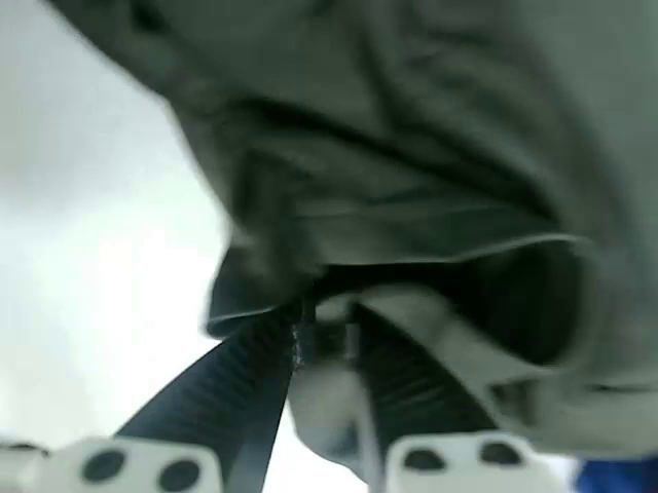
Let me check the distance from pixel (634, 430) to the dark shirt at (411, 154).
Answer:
103 mm
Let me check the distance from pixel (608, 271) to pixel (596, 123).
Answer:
37 mm
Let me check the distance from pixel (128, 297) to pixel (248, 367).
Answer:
77 mm
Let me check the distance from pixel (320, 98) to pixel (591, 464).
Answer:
155 mm
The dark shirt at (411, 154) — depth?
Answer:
115 mm
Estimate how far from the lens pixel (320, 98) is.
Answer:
112 mm
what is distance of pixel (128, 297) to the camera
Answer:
158 mm
